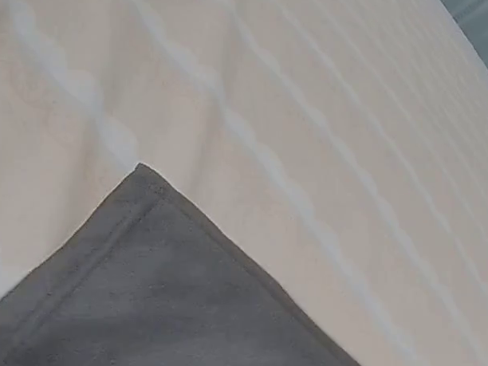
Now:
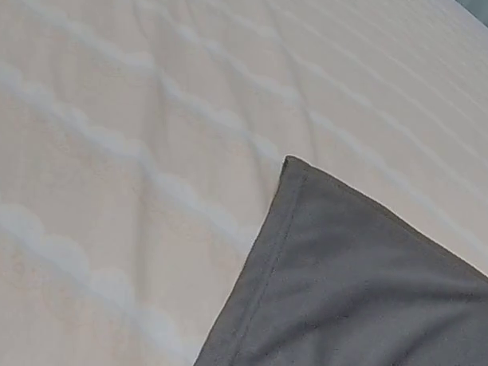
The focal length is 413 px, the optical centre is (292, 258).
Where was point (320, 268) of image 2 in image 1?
out of view
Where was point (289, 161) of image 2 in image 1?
[137, 174]
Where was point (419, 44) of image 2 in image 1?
[423, 81]
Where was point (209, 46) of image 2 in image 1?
out of view
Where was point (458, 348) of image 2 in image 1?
out of view
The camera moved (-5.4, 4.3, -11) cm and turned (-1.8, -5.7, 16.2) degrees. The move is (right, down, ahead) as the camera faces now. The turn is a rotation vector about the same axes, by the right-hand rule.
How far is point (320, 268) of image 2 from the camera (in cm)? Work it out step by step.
Match in image 1: out of view, so can't triangulate
Depth by eye ≈ 25.1 cm
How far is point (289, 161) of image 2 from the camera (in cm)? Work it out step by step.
Match in image 1: (137, 174)
Lens distortion: too large to triangulate
Depth by eye ≈ 28.7 cm
